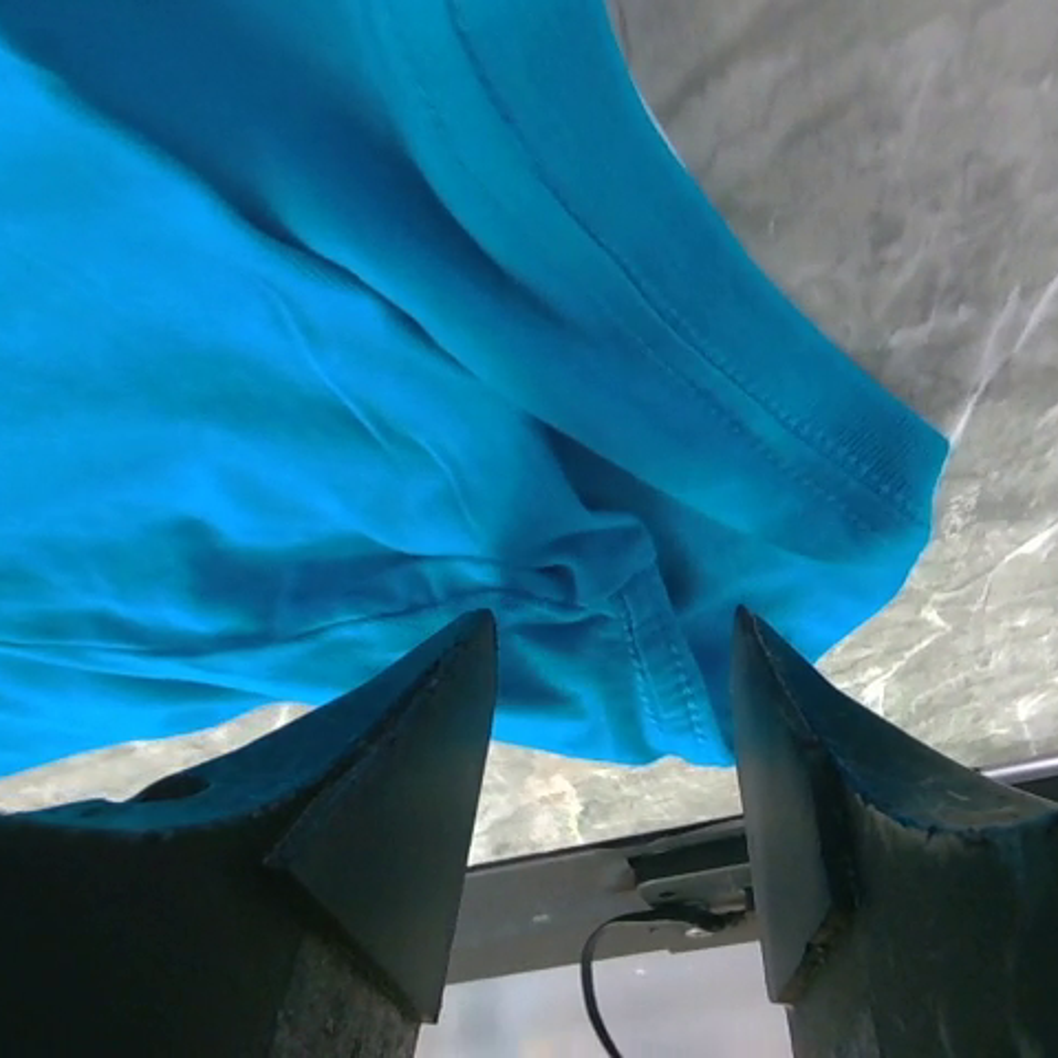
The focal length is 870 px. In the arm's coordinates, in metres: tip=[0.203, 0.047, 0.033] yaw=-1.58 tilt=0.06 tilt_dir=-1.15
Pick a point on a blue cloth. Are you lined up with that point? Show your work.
Blue cloth: at (342, 325)
Spot straight below the gripper: (608, 578)
Gap right in the picture ≈ -0.036 m
Gap up in the picture ≈ 0.051 m
Picture right, in the arm's axes = (cos(yaw), sin(yaw)) = (cos(-1.58), sin(-1.58)) = (-0.009, -1.000)
Picture up, in the arm's axes = (-sin(yaw), cos(yaw)) = (1.000, -0.009)
Move = gap right * picture right + gap up * picture up = -0.036 * (-0.009, -1.000) + 0.051 * (1.000, -0.009) = (0.051, 0.036) m
Target = tip + move = (0.203, 0.047) + (0.051, 0.036) = (0.254, 0.083) m
Length of the move = sqrt(0.051^2 + 0.036^2) = 0.062 m
Lined up (within 0.02 m)? 0.062 >= 0.02, so no
